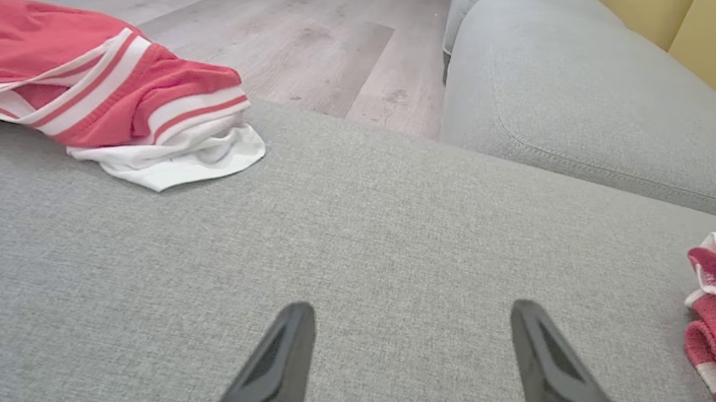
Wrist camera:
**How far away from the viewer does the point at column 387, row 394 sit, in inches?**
7.8 in

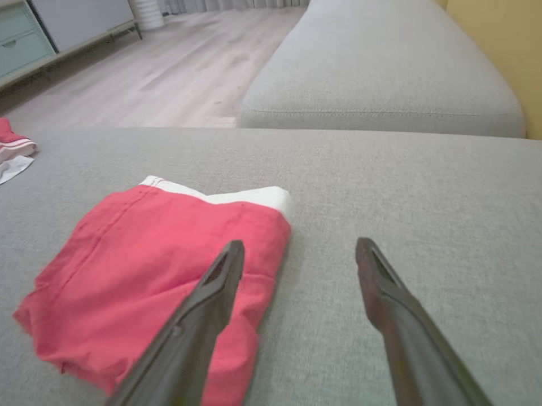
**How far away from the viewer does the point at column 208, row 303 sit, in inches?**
3.1 in

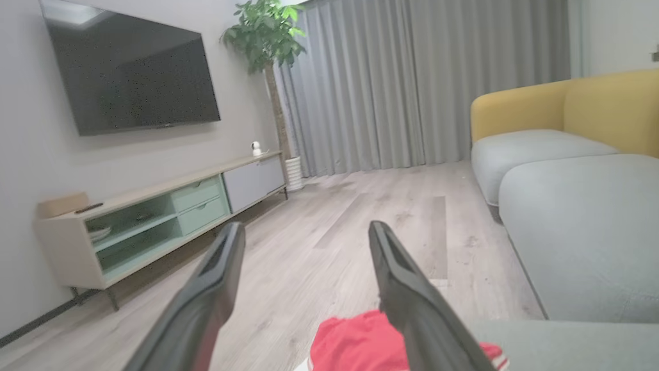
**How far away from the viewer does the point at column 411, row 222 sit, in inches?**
78.1 in

